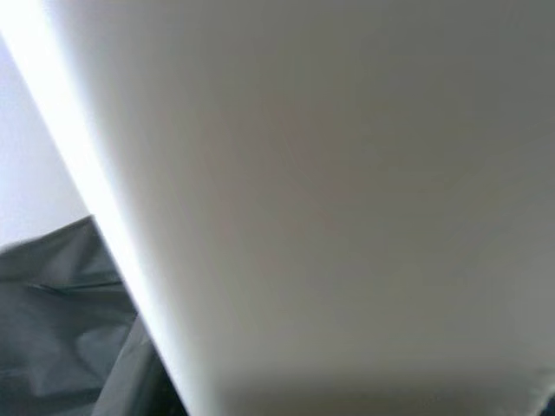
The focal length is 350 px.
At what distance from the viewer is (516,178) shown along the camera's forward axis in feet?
0.168

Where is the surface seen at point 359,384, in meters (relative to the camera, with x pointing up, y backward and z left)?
(-0.034, -0.068, -0.015)

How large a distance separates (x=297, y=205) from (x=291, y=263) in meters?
0.011

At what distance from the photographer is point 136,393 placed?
6.5 cm

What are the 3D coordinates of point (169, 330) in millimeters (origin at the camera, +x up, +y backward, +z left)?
(-21, -61, 19)

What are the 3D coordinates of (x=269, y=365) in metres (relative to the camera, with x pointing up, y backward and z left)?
(-0.029, -0.065, 0.002)

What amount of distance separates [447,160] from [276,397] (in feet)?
0.172

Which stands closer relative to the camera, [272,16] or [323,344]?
[272,16]

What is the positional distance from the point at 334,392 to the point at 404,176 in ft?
0.142

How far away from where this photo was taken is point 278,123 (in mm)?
53

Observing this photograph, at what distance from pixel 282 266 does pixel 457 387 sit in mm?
38

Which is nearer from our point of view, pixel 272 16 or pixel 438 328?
pixel 272 16

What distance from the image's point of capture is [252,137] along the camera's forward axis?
0.179 feet

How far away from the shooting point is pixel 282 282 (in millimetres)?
64

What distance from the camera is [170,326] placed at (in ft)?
0.199

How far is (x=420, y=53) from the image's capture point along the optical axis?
0.047 m

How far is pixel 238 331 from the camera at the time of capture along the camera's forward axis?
0.198ft

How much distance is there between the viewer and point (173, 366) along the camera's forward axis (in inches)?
2.54

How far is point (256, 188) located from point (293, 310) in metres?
0.026

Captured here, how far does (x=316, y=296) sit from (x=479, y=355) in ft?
0.097
